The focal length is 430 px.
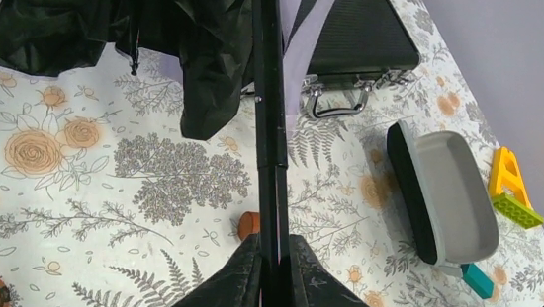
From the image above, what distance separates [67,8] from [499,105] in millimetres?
763

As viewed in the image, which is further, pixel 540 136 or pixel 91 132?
pixel 540 136

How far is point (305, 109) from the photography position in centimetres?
52.6

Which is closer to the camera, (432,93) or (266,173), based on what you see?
(266,173)

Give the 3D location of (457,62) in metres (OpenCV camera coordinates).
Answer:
(0.359, -0.175, 0.828)

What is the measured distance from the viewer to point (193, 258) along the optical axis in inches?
14.25

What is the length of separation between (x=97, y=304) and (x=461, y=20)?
31.29 inches

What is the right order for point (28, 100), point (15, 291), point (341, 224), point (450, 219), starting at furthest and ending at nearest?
point (450, 219)
point (341, 224)
point (28, 100)
point (15, 291)

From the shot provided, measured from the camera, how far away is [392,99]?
2.085ft

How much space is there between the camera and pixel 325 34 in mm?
501

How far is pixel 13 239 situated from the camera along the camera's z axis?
300 mm

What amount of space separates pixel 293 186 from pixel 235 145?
7.5cm

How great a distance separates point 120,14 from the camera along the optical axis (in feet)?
0.746

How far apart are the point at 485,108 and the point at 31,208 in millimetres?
764

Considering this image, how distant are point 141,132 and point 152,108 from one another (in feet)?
0.102

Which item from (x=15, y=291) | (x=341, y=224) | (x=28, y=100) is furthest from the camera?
(x=341, y=224)

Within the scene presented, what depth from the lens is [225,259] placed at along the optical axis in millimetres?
377

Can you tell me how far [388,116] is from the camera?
609 millimetres

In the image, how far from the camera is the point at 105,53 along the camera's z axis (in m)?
0.413

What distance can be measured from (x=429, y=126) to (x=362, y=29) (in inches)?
8.02

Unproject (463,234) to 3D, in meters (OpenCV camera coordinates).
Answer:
(0.250, 0.106, 0.540)

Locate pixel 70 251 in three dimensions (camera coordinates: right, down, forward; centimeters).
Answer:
(-15.1, 7.3, 31.5)

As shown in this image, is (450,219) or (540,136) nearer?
(450,219)
